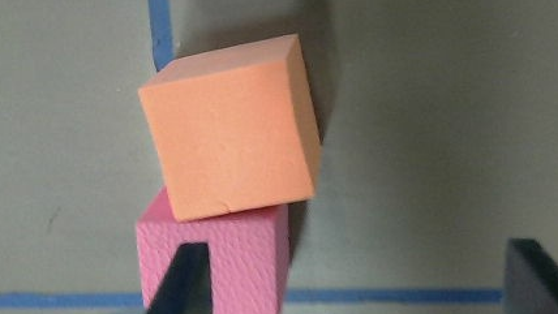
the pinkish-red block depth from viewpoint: 25.8 cm
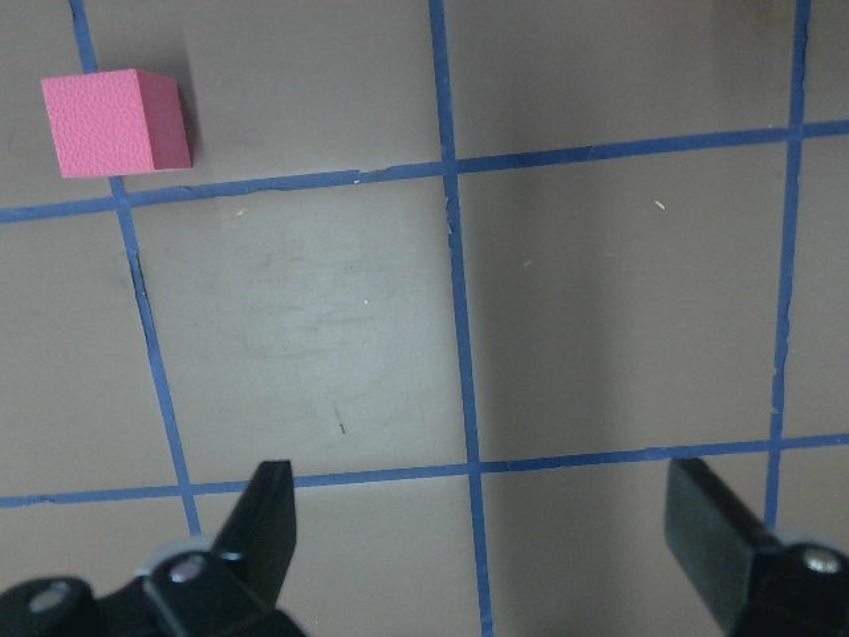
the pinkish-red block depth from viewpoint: 37.0 cm
